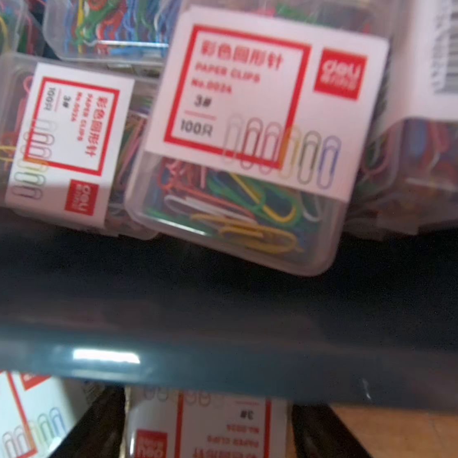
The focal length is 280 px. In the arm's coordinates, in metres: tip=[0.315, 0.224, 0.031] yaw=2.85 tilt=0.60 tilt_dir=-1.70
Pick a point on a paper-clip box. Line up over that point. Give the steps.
Paper-clip box: pixel (203, 443)
Spot straight below the gripper: (212, 397)
Gap right in the image: about -0.002 m
Gap up in the image: about -0.010 m
Image right, in the arm's axes = (cos(yaw), sin(yaw)) = (cos(2.85), sin(2.85)) = (-0.958, 0.287)
Image up, in the arm's axes = (-sin(yaw), cos(yaw)) = (-0.287, -0.958)
Move = gap right * image right + gap up * image up = -0.002 * (-0.958, 0.287) + (-0.010) * (-0.287, -0.958) = (0.005, 0.009) m
Goal = tip + move = (0.315, 0.224) + (0.005, 0.009) = (0.320, 0.233) m
Distance to move = sqrt(0.005^2 + 0.009^2) = 0.010 m
Already lined up (within 0.02 m)? 0.010 < 0.02, so yes
